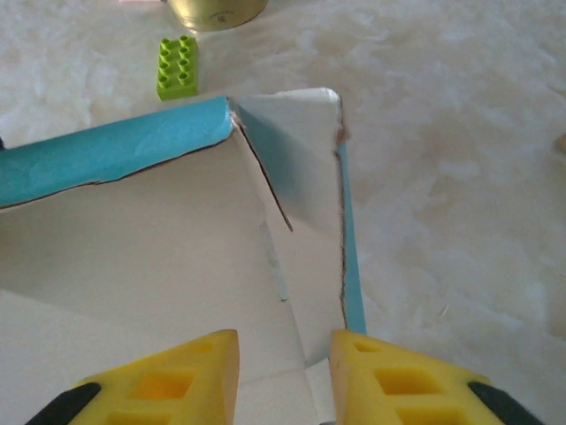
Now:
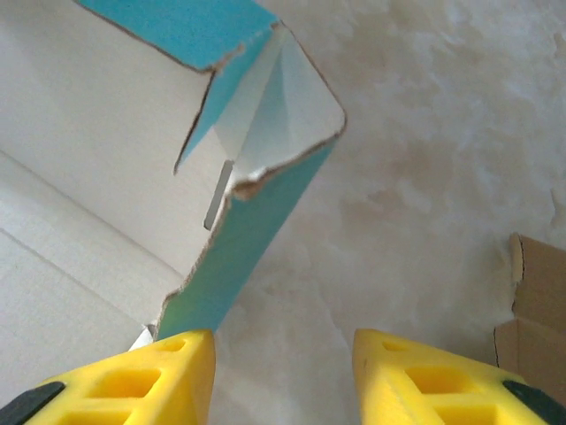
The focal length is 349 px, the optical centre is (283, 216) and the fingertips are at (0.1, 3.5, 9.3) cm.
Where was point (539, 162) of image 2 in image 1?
[519, 72]
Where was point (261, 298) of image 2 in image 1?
[425, 336]
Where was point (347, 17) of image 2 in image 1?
[295, 79]
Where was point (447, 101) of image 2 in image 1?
[416, 82]
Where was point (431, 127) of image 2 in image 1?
[423, 109]
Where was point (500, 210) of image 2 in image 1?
[527, 129]
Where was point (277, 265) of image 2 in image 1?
[413, 300]
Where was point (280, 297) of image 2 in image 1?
[438, 323]
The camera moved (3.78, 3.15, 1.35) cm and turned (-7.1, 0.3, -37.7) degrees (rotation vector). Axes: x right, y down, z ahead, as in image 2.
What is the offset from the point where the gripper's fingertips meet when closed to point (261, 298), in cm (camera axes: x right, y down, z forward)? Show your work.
Match in image 1: (425, 336)
Lens distortion: small
With the camera's turn undone = (425, 336) rotated by (7.1, -0.3, 37.7) degrees = (332, 349)
Shift in x = 332 - 261 = 71 px
Pixels from centre = 332 - 283 = 49 px
Depth = (focal length * move right - pixels from centre * move ahead) / shift = (349 * 3.78 - 49 * 1.35) / 71 = (1319.22 - 66.15) / 71 = 1253.07 / 71 = 17.6 cm
Right of the camera = (x - centre x) * depth / focal length = (261 - 283) * 17.6 / 349 = -1.1 cm
Down from the camera = (y - centre y) * depth / focal length = (298 - 216) * 17.6 / 349 = 4.1 cm
From the fingertips = (right, down, depth) - fingertips = (-1.1, 4.1, 17.6) - (0.1, 3.5, 9.3) = (-1.2, 0.6, 8.3) cm
Would the fingertips close on that exact spot? no
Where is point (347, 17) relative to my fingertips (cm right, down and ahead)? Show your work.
Match in image 1: (295, 79)
Lens distortion: small
With the camera's turn undone = (295, 79) rotated by (7.1, -0.3, 37.7) degrees = (394, 68)
Shift in y = 68 - 17 = 51 px
Pixels from centre = 68 - 216 = -148 px
Depth = (focal length * move down - pixels from centre * move ahead) / shift = (349 * 3.15 - (-148) * 1.35) / 51 = (1099.35 - (-199.8)) / 51 = 1299.15 / 51 = 25.5 cm
Right of the camera: about 4.7 cm
Down from the camera: about -14.7 cm
From the fingertips = (right, down, depth) - fingertips = (4.7, -14.7, 25.5) - (0.1, 3.5, 9.3) = (4.6, -18.2, 16.2) cm
Would the fingertips close on that exact spot? no
